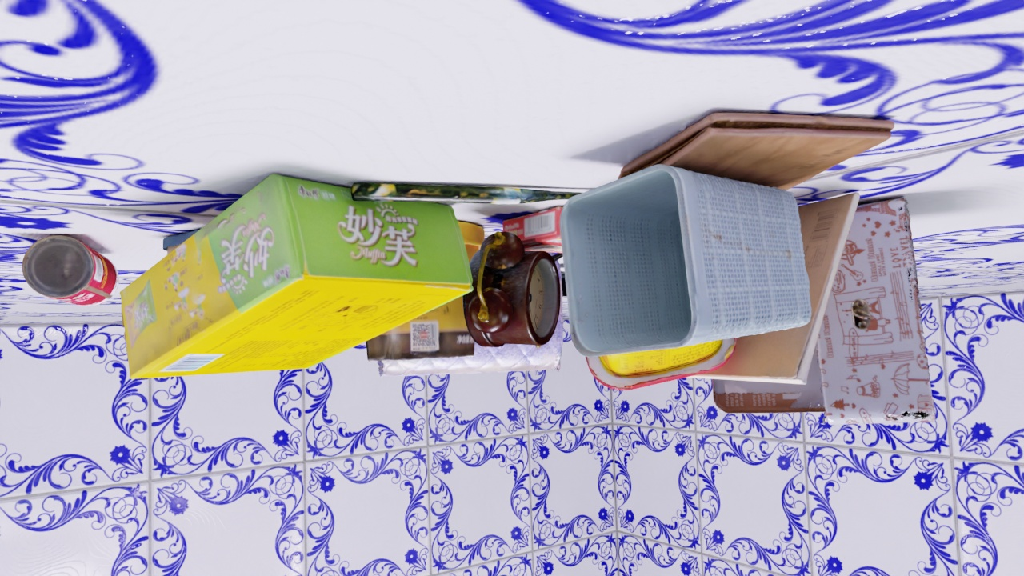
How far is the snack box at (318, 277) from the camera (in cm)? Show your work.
Opposite edges: (120, 292), (470, 268)
True size parallel to the image plane ≈ 25.3 cm
Size in the image = √((470 - 120)² + (292 - 268)²) = 351 px
Focal length ≈ 730 px
Depth = focal length · true size / size in the image = 730 · 25.3 / 351 = 52.6 cm
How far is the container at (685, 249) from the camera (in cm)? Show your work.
Opposite edges: (563, 255), (804, 255)
True size parallel to the image plane ≈ 13.4 cm
Size in the image = 804 - 563 = 241 px
Depth = focal length · true size / size in the image = 730 · 13.4 / 241 = 40.6 cm
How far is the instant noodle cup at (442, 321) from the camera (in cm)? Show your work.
Opposite edges: (459, 221), (460, 357)
True size parallel to the image plane ≈ 11.9 cm
Size in the image = √((460 - 459)² + (357 - 221)²) = 136 px
Depth = focal length · true size / size in the image = 730 · 11.9 / 136 = 63.9 cm
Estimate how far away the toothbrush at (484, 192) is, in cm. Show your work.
Opposite edges: (351, 190), (579, 194)
True size parallel to the image plane ≈ 14.8 cm
Size in the image = √((579 - 351)² + (194 - 190)²) = 228 px
Depth = focal length · true size / size in the image = 730 · 14.8 / 228 = 47.4 cm
